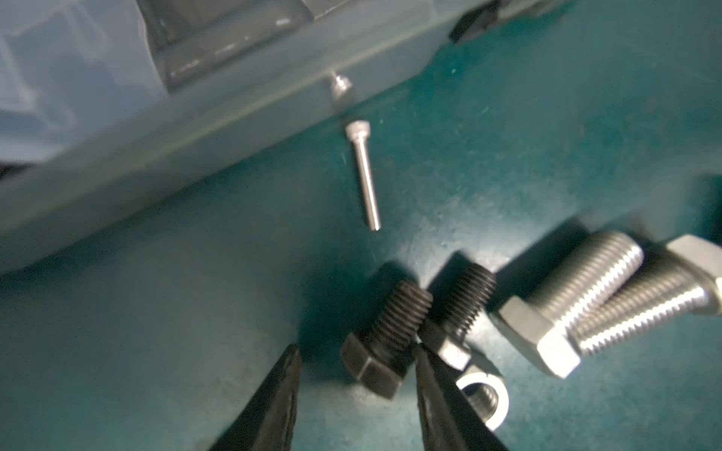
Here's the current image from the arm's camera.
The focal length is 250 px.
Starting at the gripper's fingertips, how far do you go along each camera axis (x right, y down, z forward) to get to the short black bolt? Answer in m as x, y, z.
(0.008, -0.012, -0.010)
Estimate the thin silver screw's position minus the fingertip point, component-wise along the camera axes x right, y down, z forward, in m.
(0.003, -0.065, -0.005)
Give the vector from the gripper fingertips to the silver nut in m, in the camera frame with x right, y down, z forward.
(0.049, 0.012, 0.001)
